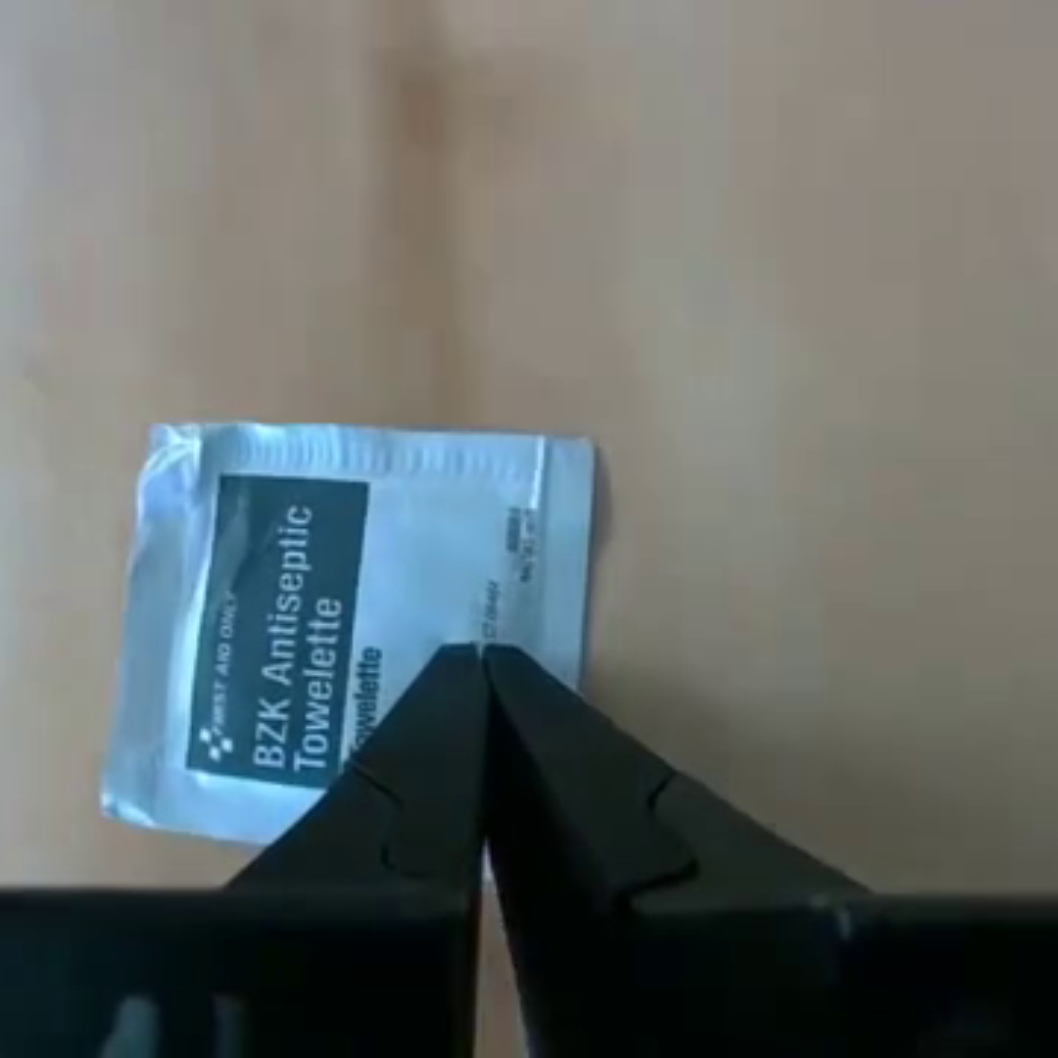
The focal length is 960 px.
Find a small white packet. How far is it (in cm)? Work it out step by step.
Location: (345, 545)
Endpoints: (126, 624), (584, 648)
Size in pixels = √((584 − 126)² + (648 − 624)²) = 459 px
Physical size ≈ 5.0 cm
Depth = focal length × physical size ÷ size in pixels = 960 × 5.0 ÷ 459 = 10.5 cm
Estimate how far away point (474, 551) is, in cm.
10.0
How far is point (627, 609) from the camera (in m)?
0.105
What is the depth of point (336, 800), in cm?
6.9
